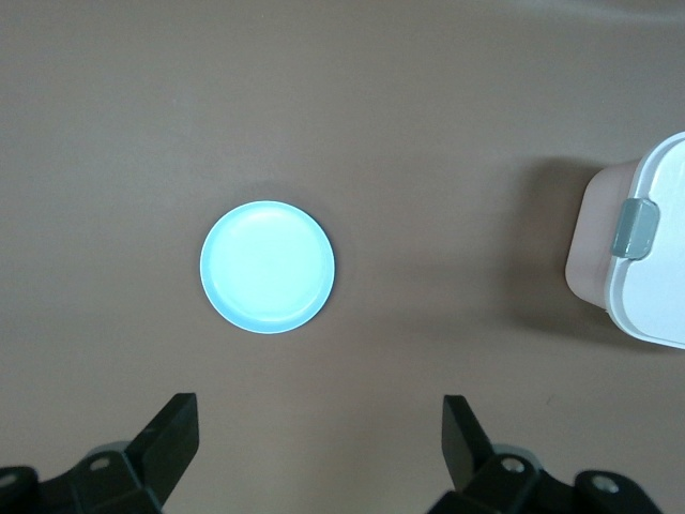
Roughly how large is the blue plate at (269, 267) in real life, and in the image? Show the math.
Actual span: about 18.8 cm
Edge pixels: (199, 267), (335, 267)
Span in the image = 335 - 199 = 136 px
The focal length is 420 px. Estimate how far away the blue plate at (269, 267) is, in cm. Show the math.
Depth = focal length * actual span / span in the image = 420 * 18.8 / 136 = 58.1 cm
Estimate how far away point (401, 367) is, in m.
0.619
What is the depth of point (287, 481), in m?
0.634
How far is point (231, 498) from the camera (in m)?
0.634
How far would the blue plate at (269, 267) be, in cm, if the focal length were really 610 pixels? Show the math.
Depth = focal length * actual span / span in the image = 610 * 18.8 / 136 = 84.3 cm
